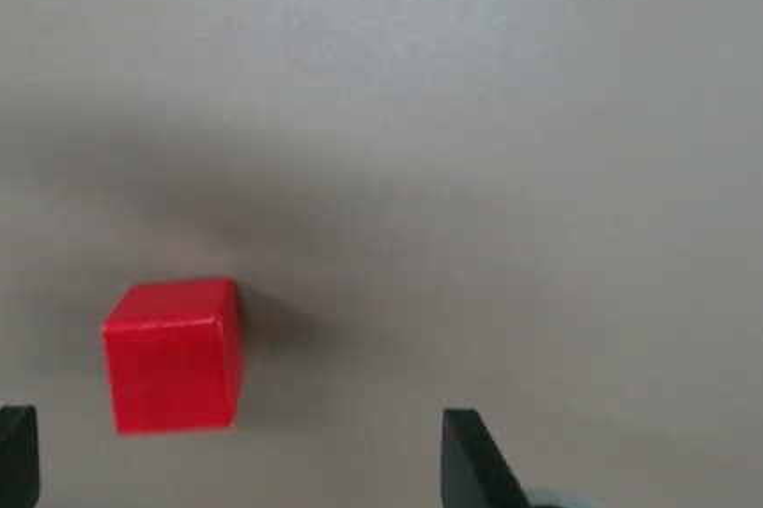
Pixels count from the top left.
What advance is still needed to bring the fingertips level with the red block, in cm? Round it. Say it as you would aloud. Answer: Eleven centimetres.
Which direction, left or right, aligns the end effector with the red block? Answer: Left.
